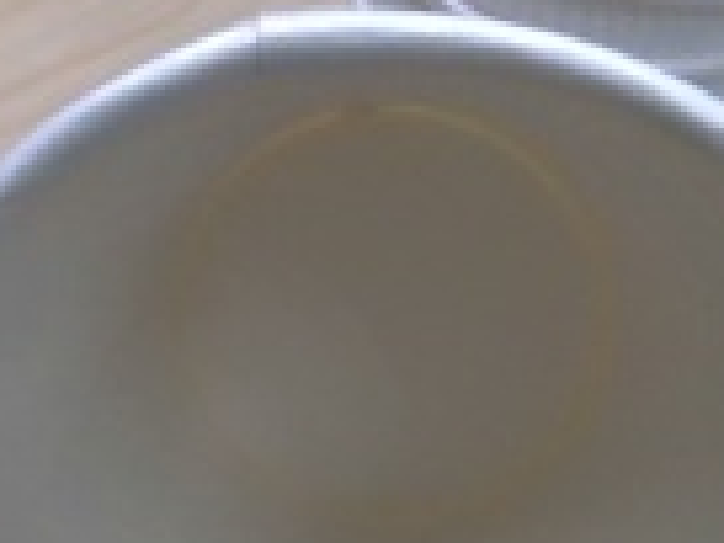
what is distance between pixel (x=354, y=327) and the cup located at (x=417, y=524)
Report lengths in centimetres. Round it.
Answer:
2 cm
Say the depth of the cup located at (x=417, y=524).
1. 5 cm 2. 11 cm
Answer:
2. 11 cm
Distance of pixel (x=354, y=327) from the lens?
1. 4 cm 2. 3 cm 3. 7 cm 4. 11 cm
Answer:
4. 11 cm
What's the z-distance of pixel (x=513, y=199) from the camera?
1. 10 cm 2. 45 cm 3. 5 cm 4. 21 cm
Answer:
1. 10 cm
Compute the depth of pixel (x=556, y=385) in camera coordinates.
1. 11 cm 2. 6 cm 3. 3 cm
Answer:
1. 11 cm
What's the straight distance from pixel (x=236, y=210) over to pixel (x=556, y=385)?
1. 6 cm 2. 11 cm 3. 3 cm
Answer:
3. 3 cm
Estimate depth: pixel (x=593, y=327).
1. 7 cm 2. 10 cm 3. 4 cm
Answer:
2. 10 cm
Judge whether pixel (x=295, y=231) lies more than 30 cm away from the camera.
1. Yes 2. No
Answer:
2. No
